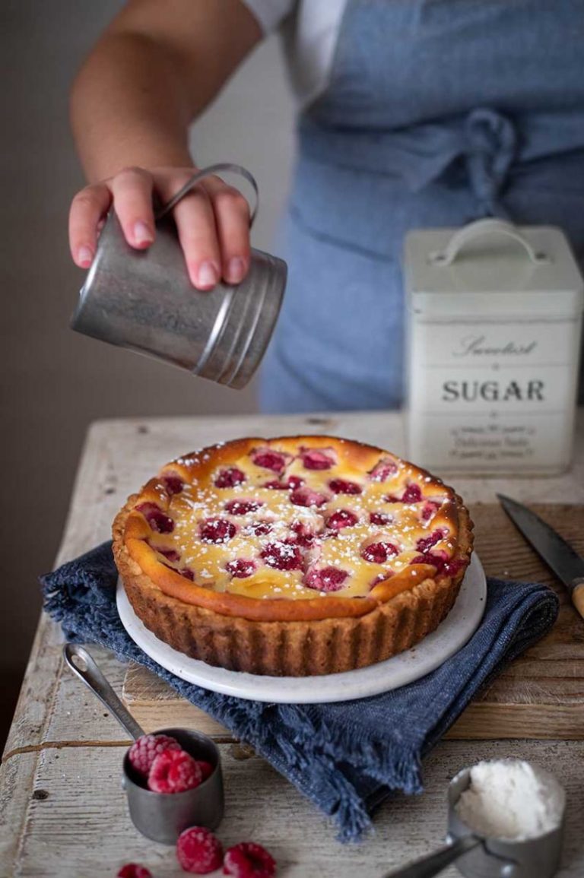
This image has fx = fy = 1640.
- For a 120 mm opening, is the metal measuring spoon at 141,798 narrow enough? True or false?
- True.
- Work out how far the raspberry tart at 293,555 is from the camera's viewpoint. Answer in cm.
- ~104.0 cm.
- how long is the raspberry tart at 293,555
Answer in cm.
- ~22.5 cm.
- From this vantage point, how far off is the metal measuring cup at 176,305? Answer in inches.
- ~40.2 in.
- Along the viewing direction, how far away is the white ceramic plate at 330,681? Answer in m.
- ~0.994 m.
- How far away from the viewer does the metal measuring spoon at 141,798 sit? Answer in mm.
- ~923 mm.
